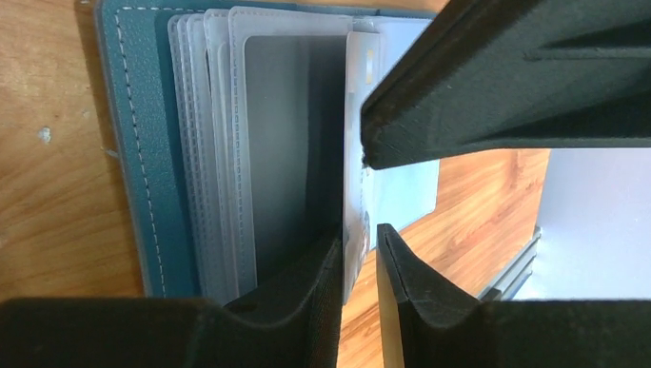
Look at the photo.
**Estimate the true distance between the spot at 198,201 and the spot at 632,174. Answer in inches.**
23.1

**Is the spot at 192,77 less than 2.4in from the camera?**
no

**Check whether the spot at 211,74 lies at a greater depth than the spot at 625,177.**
no

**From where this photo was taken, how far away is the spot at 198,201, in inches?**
4.1

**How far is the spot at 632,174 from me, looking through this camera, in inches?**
19.7

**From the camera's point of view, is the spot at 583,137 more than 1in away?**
yes

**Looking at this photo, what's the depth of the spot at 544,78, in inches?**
3.0

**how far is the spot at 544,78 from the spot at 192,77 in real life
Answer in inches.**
2.9

